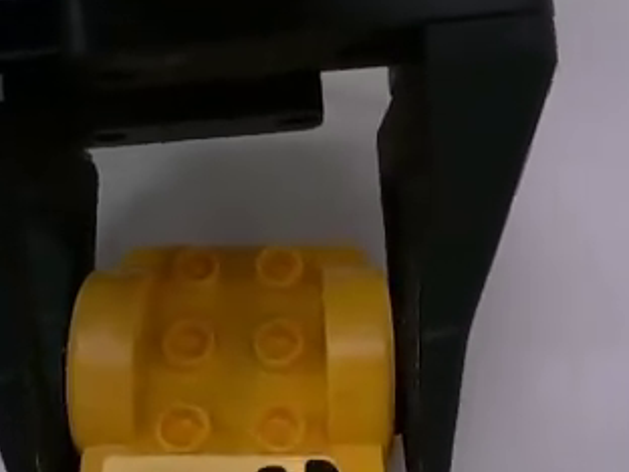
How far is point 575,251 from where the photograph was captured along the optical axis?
18.2 cm

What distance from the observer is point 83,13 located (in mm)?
111

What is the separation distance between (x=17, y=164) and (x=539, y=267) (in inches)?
4.51

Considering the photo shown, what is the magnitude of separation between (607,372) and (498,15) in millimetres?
87

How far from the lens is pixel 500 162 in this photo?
0.384 ft

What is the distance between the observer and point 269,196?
0.193 meters

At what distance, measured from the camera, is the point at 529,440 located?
156 millimetres

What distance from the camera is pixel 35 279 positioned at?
0.126 m

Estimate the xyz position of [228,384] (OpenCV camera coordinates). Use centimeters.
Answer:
(-1.5, 2.6, 13.8)

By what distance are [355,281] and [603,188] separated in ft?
0.273

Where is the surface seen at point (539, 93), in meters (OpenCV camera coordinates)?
(0.032, -0.020, 0.114)

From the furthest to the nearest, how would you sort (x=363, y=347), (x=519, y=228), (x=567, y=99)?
(x=567, y=99) → (x=519, y=228) → (x=363, y=347)

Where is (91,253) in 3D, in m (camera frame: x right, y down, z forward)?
(-0.046, 0.004, 0.162)

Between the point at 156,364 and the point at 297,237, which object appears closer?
the point at 156,364

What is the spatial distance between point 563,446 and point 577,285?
0.125ft

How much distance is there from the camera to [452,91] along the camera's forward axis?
0.370 feet

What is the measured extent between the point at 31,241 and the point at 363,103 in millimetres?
111

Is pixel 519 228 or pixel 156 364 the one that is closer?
pixel 156 364

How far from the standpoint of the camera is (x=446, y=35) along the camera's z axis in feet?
0.364

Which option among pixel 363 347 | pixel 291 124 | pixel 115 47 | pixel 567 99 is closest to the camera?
pixel 115 47

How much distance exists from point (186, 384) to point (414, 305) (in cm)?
4.2

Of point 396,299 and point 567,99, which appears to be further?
point 567,99

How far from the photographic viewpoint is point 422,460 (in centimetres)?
13.5
